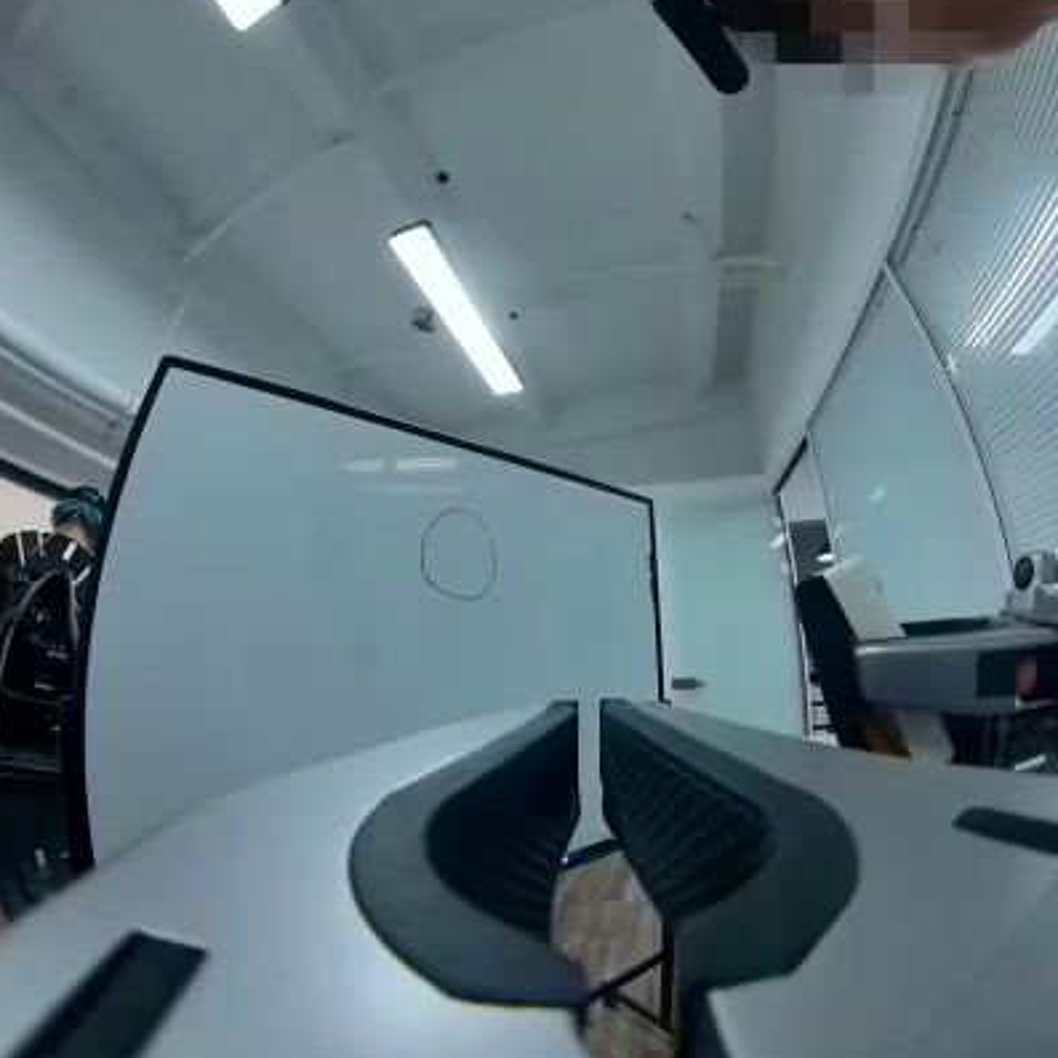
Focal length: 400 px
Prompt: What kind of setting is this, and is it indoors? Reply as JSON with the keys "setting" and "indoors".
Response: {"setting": "office-like room", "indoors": true}

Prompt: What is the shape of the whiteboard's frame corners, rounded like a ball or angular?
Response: Angular

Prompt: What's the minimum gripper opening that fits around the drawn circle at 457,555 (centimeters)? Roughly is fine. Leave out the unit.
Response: 14

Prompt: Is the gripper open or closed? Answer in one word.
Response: Open

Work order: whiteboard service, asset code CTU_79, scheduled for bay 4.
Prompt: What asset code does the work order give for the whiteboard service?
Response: The asset code is CTU_79.

